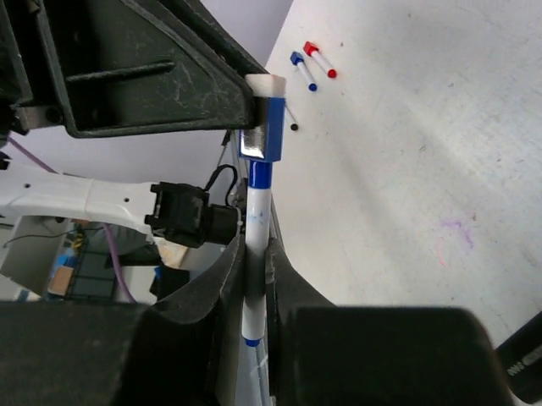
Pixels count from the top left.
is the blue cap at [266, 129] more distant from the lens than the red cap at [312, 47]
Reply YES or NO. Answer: NO.
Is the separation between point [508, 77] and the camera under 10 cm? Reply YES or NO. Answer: NO.
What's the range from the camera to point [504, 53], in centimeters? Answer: 19.3 cm, roughly.
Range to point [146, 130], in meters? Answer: The camera is 0.130 m from point [146, 130].
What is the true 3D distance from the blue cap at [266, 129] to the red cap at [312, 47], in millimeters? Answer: Roughly 366 mm in a straight line.
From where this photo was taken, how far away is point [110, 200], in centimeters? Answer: 44.6 cm from the camera.
